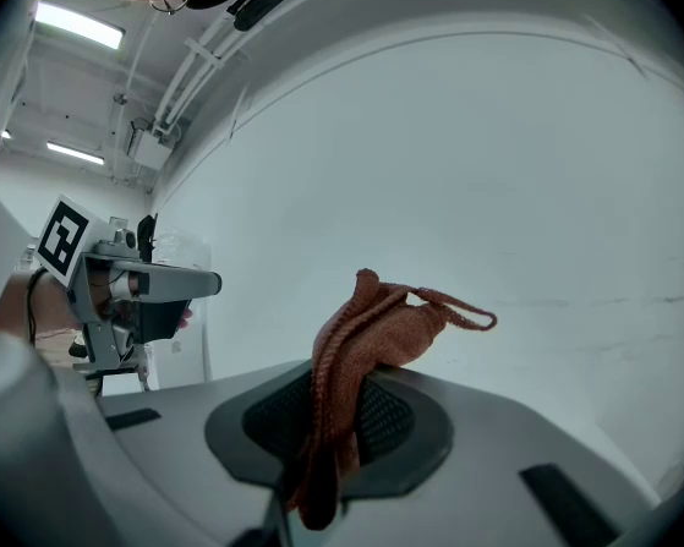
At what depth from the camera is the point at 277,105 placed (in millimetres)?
841

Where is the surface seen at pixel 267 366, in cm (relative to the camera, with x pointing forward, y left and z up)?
(62.4, 27.9, -35.0)

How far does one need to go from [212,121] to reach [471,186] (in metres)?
2.707

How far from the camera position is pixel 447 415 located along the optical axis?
0.158 feet

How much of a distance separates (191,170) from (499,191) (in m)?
2.445

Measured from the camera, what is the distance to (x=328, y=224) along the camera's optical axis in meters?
0.561

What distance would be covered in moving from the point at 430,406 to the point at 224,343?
0.980 metres

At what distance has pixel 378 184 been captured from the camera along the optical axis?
0.497 meters

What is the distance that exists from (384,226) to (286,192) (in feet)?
1.403

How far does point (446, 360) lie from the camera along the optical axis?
37.0cm

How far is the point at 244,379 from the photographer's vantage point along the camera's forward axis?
0.073m

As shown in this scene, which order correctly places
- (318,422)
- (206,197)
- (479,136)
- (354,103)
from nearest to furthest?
(318,422) < (479,136) < (354,103) < (206,197)

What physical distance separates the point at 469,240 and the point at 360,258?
0.275 metres

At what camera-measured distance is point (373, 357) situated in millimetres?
83

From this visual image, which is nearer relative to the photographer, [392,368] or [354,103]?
[392,368]

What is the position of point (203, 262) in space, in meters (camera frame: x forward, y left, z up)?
(0.925, 0.804, 0.063)

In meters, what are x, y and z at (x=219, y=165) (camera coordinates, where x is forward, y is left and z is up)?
(1.070, 0.878, 0.775)

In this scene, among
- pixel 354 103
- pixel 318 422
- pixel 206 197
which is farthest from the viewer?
pixel 206 197

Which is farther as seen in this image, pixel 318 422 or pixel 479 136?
pixel 479 136

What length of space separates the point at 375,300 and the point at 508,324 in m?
0.417

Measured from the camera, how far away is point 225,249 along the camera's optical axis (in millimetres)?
845

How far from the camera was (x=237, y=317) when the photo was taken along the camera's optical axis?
2.411ft

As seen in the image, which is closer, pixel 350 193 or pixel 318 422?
pixel 318 422
